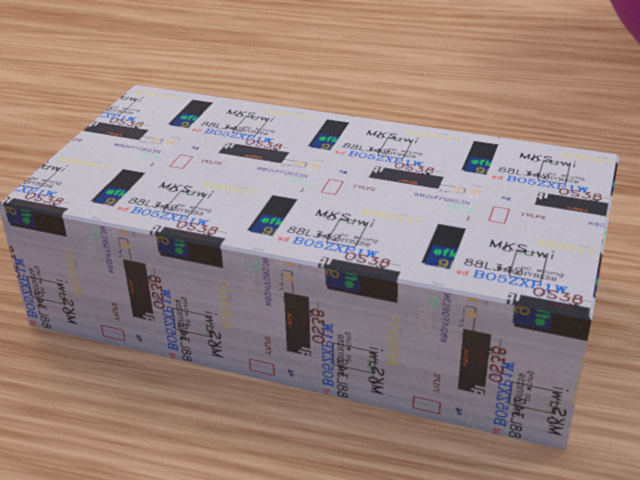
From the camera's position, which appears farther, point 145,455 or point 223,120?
point 223,120

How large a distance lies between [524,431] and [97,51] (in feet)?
1.089

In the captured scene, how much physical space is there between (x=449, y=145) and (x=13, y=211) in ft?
0.459

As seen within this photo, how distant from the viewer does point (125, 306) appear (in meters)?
0.289

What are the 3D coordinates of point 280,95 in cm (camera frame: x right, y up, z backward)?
(-1.9, 7.0, -45.0)

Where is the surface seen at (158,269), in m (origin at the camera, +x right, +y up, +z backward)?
(-0.048, -0.009, -0.275)

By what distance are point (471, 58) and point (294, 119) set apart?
18.7cm

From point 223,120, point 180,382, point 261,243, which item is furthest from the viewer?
point 223,120

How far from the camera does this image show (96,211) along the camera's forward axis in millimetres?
278

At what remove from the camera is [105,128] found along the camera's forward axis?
320 mm

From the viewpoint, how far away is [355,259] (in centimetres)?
25.5

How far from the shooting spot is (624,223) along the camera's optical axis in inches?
13.97

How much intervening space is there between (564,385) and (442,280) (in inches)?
1.70

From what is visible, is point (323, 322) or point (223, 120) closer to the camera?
point (323, 322)

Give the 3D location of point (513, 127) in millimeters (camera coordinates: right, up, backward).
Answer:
(87, 51, -419)

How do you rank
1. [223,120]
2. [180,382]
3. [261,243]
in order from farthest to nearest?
1. [223,120]
2. [180,382]
3. [261,243]

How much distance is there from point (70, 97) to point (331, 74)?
0.129m

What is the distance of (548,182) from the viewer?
286mm

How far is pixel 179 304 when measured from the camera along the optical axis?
0.281 m

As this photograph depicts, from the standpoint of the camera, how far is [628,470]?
25.6cm

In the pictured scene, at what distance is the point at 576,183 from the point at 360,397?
9.3cm

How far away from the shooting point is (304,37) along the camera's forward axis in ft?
1.664
